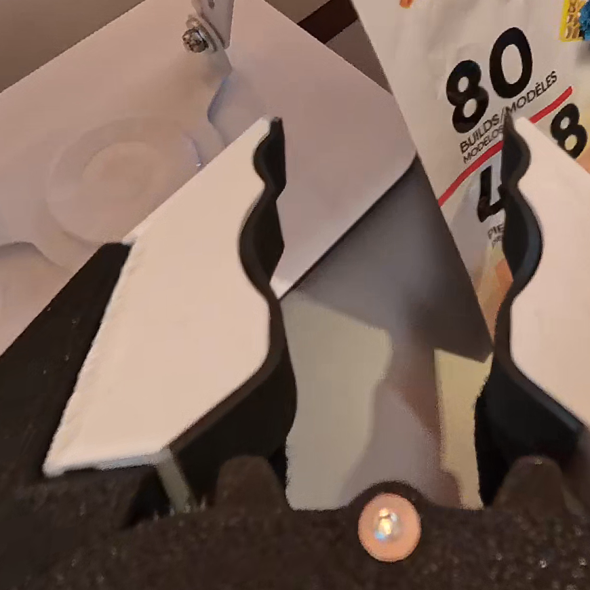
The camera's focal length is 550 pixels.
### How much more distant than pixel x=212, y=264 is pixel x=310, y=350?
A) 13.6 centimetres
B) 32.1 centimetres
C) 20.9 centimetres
A

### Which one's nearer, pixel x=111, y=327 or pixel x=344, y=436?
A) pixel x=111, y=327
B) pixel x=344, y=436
A

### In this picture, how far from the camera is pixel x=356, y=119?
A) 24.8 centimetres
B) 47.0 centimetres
A

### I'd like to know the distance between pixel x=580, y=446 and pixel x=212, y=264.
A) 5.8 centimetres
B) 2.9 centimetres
A

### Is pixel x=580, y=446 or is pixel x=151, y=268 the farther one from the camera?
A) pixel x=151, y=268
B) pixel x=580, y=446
A

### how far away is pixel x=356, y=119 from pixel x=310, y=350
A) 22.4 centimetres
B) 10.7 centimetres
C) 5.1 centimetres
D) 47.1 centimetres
B

